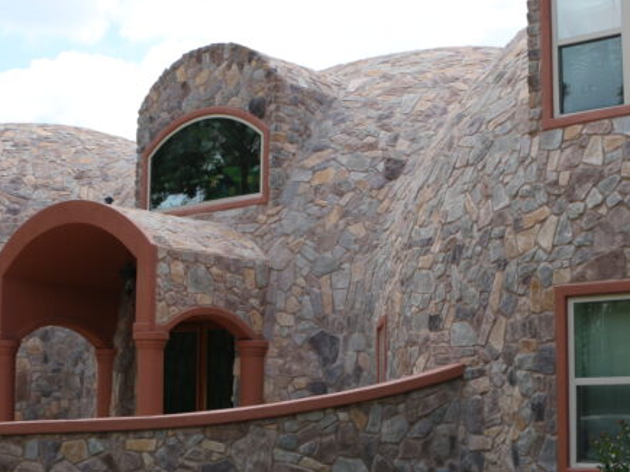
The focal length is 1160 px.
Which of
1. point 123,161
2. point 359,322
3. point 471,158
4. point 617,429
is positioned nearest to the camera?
point 617,429

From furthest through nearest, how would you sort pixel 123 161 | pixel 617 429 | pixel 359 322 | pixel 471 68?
1. pixel 123 161
2. pixel 471 68
3. pixel 359 322
4. pixel 617 429

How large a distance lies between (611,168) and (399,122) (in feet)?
23.2

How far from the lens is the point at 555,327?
11763 millimetres

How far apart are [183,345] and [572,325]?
350 inches

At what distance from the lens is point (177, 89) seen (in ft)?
64.9

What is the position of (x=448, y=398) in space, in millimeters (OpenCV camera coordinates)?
(1455, 1780, 12638)

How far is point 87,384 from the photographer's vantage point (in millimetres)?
21242

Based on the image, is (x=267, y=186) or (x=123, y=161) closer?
(x=267, y=186)

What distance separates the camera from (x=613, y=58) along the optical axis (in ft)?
40.1

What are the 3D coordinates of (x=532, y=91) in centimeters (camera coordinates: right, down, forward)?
(236, -157, 1267)

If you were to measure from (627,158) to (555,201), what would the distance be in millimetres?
862

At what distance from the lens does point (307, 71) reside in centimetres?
1977

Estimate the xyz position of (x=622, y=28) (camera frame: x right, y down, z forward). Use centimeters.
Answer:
(322, -218, 1221)

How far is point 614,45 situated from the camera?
1224 cm

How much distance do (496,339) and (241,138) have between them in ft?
25.9

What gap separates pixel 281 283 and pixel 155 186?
3615 millimetres

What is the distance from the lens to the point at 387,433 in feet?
39.9

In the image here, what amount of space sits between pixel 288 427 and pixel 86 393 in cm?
1035

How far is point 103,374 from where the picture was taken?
20.0 m

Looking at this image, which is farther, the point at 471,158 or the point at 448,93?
the point at 448,93

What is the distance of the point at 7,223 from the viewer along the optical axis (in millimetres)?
22547

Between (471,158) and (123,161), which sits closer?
(471,158)
